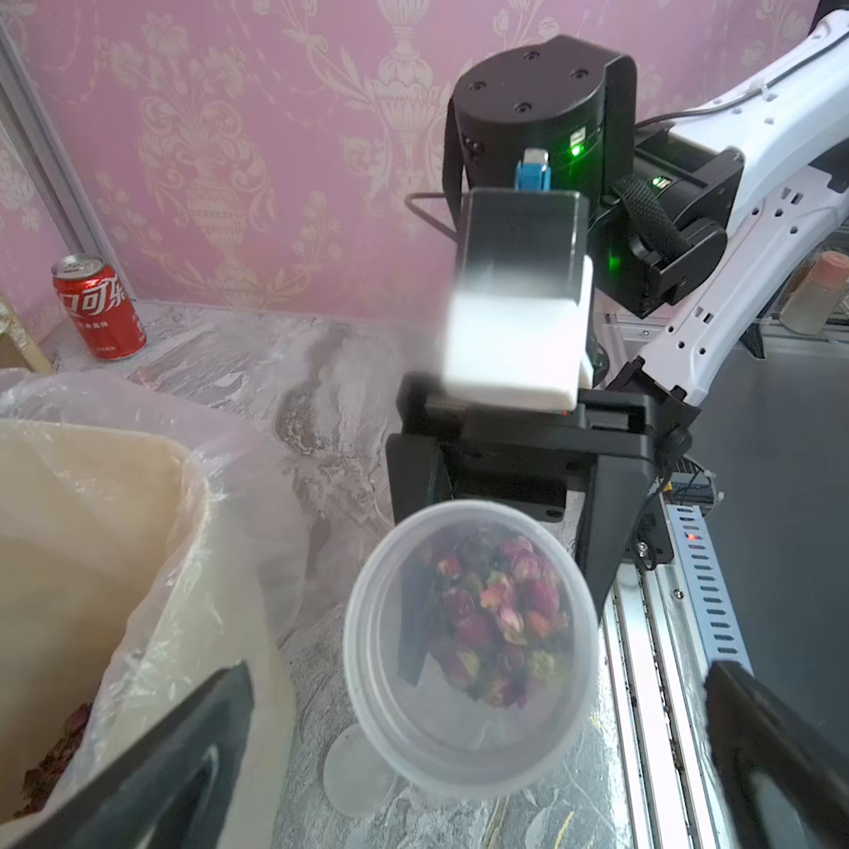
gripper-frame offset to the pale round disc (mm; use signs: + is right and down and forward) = [-94, 298, 149]
